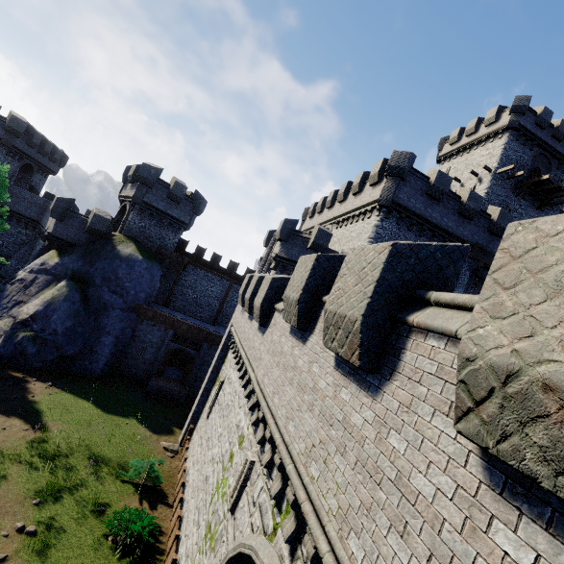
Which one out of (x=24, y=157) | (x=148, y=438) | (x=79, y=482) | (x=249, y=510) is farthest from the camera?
(x=24, y=157)

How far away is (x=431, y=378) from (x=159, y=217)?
30453 mm

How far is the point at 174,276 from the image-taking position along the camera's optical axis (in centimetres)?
3265

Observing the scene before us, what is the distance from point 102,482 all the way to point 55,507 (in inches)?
86.6

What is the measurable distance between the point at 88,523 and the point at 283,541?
1100 cm

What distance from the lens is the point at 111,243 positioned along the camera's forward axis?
26.4 metres

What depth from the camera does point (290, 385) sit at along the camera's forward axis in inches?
265

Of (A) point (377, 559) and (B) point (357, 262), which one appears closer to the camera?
(A) point (377, 559)

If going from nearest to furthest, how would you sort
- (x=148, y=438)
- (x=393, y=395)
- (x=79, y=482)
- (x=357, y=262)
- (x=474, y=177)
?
(x=393, y=395) < (x=357, y=262) < (x=79, y=482) < (x=148, y=438) < (x=474, y=177)

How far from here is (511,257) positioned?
2429 millimetres

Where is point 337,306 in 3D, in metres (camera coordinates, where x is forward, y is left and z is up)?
(4.94, -0.90, -0.40)

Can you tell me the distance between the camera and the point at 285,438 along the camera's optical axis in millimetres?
5765

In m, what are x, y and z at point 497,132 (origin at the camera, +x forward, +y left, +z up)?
(32.05, -22.45, 15.63)

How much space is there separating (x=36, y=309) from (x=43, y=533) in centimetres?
1538

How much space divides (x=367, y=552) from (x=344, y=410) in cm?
164

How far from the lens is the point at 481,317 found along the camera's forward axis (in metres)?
2.45

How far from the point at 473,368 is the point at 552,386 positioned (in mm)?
567

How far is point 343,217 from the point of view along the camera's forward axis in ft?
90.6

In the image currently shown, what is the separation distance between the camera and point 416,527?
279 centimetres

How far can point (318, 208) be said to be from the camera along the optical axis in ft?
115

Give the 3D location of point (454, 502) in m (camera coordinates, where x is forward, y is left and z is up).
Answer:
(2.57, -1.45, -1.84)

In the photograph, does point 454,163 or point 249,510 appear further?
point 454,163

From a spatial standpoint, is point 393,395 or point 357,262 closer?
point 393,395
